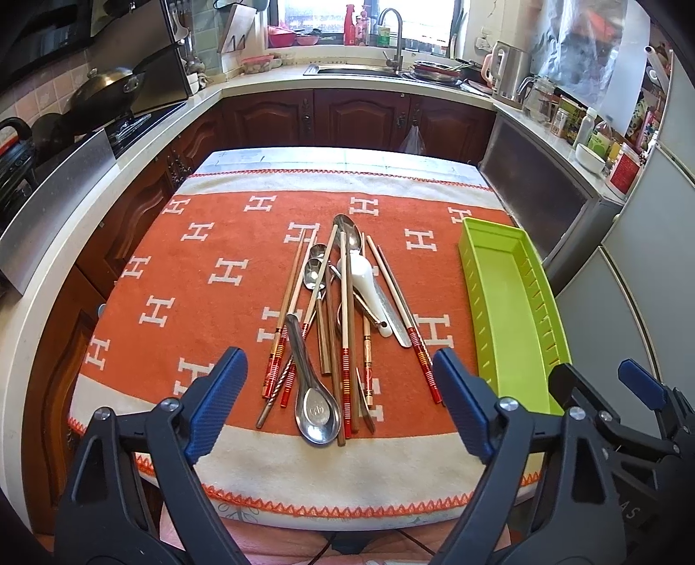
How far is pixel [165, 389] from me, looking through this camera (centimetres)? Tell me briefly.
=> Measured from the camera, pixel [165, 389] is 23.0 cm away.
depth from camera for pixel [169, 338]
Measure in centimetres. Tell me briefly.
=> Along the camera's viewing axis, pixel [169, 338] is 27.0 cm out.
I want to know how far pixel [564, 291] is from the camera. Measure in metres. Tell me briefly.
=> The camera is separated from pixel [564, 291] by 0.589 m.
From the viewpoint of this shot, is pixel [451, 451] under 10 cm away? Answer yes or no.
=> no
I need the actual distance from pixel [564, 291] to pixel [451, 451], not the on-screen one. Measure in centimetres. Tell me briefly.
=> Pixel [564, 291] and pixel [451, 451] sit about 69.4 cm from each other.
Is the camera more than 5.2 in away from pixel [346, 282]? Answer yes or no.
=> yes
